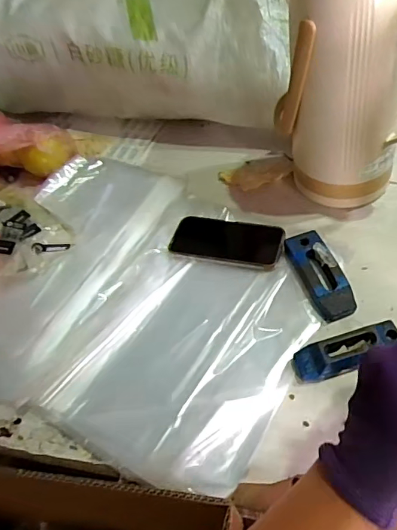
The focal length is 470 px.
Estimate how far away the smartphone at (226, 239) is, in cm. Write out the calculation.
Opposite edges: (173, 234), (283, 248)
Physical span across the line of sight ~ 16.4 cm
Apparent span = sqrt((283 - 173)**2 + (248 - 234)**2) = 111 px
Depth = focal length * physical span / apparent span = 470 * 16.4 / 111 = 69.4 cm
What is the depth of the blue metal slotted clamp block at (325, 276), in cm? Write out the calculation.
Opposite edges: (299, 234), (343, 318)
Physical span across the line of sight ~ 13.0 cm
Apparent span = sqrt((343 - 299)**2 + (318 - 234)**2) = 95 px
Depth = focal length * physical span / apparent span = 470 * 13.0 / 95 = 64.3 cm
